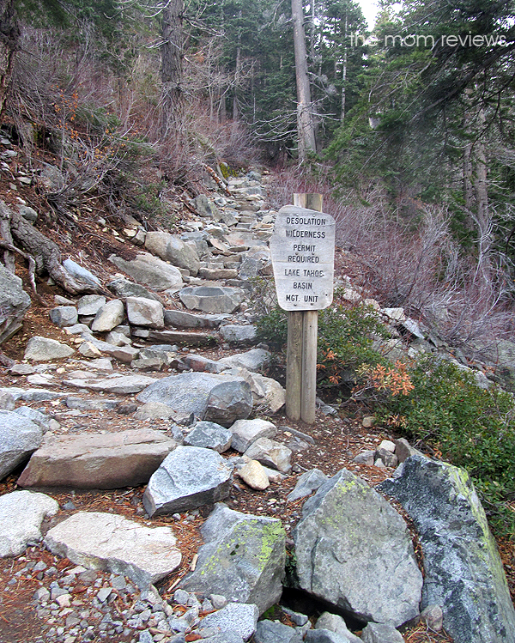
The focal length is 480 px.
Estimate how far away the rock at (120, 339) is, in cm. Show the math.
Edges: (105, 336), (131, 342)
Real size ≈ 31.8 cm
Apparent size = √((131 − 105)² + (342 − 336)²) = 27 px
Distance = focal length × real size ÷ apparent size = 480 × 31.8 ÷ 27 = 565.3 cm
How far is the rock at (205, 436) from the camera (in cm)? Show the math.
Edges: (185, 437), (229, 447)
Real size ≈ 32.1 cm
Apparent size = √((229 − 185)² + (447 − 437)²) = 45 px
Distance = focal length × real size ÷ apparent size = 480 × 32.1 ÷ 45 = 342.4 cm
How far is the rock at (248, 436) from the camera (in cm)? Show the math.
Edges: (231, 446), (273, 424)
Real size ≈ 36.3 cm
Apparent size = √((273 − 231)² + (446 − 424)²) = 47 px
Distance = focal length × real size ÷ apparent size = 480 × 36.3 ÷ 47 = 370.7 cm
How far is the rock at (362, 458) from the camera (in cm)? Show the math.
Edges: (353, 458), (374, 458)
Real size ≈ 15.8 cm
Apparent size = 374 − 353 = 21 px
Distance = focal length × real size ÷ apparent size = 480 × 15.8 ÷ 21 = 361.1 cm
